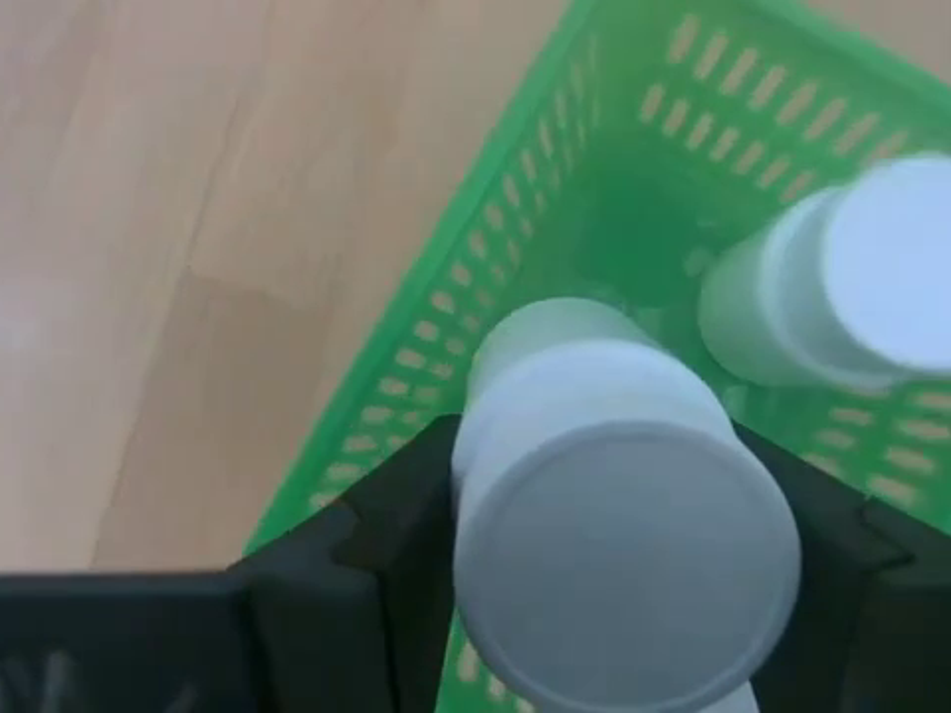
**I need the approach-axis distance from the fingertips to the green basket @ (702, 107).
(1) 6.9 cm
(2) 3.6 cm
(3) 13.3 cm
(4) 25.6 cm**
1

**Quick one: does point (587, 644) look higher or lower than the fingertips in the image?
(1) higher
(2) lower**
2

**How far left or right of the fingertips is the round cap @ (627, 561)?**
right 0.2 cm

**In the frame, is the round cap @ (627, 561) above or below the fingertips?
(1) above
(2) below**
2

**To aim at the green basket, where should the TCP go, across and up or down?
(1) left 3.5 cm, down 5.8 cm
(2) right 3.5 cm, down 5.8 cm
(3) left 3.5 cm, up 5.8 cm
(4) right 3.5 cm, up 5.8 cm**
4

